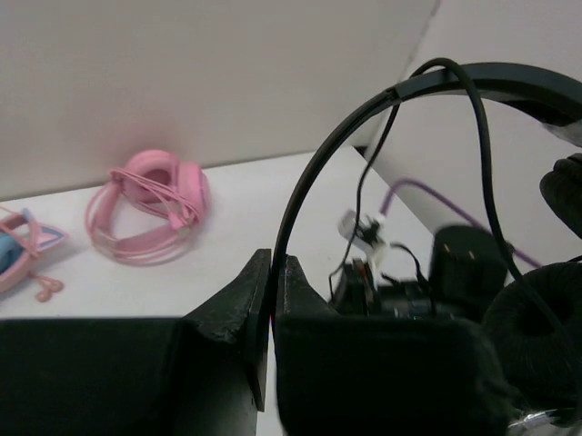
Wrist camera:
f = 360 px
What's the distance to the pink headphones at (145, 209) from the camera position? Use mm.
Around 652 millimeters.

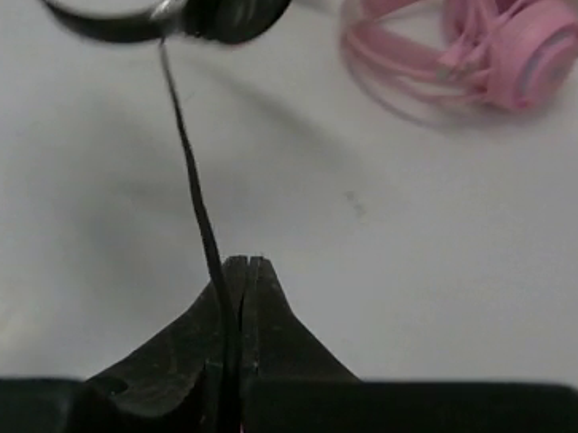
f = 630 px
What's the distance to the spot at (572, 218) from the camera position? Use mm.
Around 558 millimeters.

